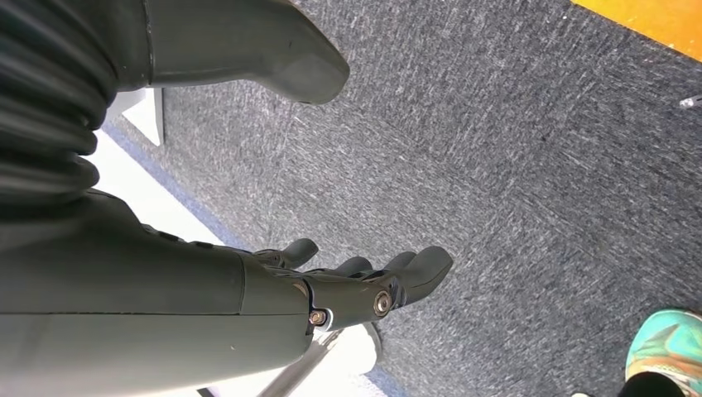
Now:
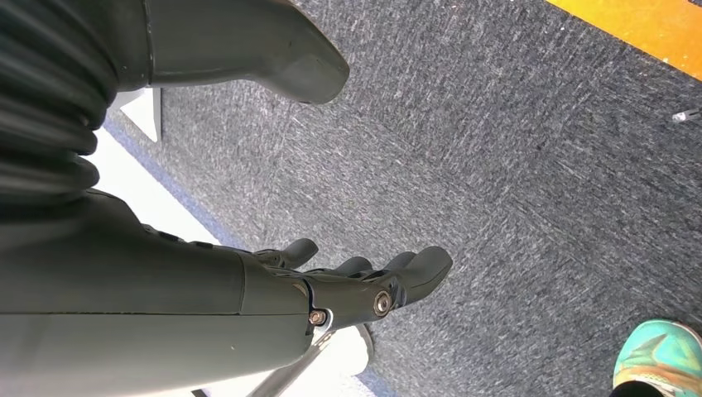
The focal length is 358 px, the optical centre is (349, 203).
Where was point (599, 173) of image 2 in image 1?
[606, 162]
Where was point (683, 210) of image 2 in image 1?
[692, 198]
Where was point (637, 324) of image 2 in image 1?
[649, 315]
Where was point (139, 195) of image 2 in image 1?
[143, 199]
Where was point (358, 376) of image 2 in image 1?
[366, 375]
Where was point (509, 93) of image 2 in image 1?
[512, 85]
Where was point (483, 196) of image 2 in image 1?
[488, 190]
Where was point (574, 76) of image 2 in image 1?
[578, 65]
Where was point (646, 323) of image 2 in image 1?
[657, 314]
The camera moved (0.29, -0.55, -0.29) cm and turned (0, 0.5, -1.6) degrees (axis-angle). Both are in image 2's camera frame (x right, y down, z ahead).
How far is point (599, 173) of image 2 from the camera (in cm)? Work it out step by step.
Same point in image 1: (606, 162)
Lens distortion: small
Corrected for the turn = (606, 162) rotated by (0, -0.5, 1.6) degrees = (602, 169)
Shift in y = 169 - 173 = -4 px, too small to triangulate
Depth ≈ 59.1 cm
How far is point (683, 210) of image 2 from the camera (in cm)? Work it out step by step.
Same point in image 1: (692, 198)
Lens distortion: small
Corrected for the turn = (692, 198) rotated by (0, -0.5, 1.6) degrees = (686, 207)
Shift in x = 686 - 683 = 3 px, too small to triangulate
Depth ≈ 55.0 cm
